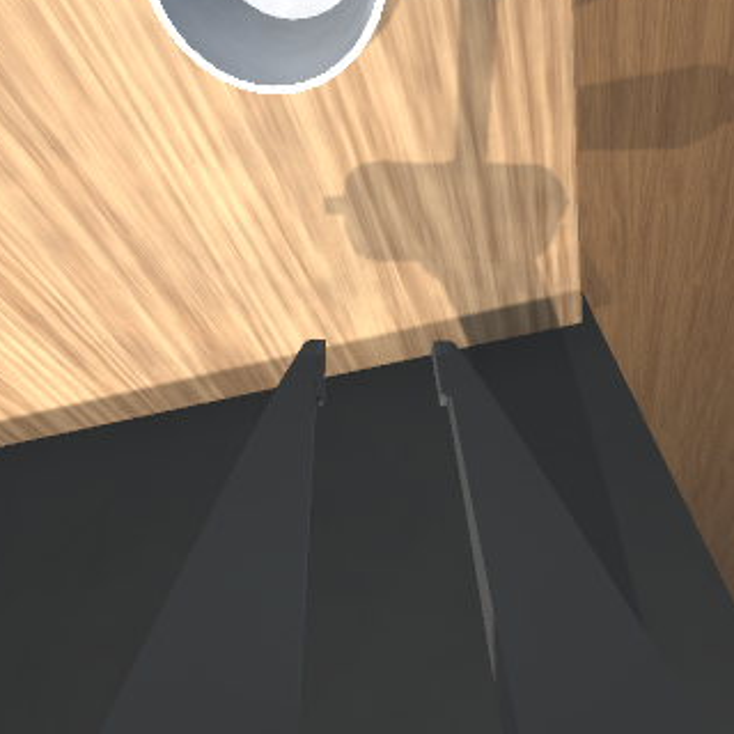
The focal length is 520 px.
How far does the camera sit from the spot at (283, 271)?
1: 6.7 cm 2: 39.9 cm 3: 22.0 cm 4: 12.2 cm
2: 39.9 cm
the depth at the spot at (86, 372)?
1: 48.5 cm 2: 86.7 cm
1: 48.5 cm
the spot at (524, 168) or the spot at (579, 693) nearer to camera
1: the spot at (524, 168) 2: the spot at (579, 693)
2: the spot at (579, 693)
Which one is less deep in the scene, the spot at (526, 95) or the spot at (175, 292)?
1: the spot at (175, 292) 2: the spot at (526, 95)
2: the spot at (526, 95)
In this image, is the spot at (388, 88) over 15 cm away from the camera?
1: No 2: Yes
2: Yes
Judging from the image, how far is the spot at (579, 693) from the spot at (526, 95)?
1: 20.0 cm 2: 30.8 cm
2: 30.8 cm
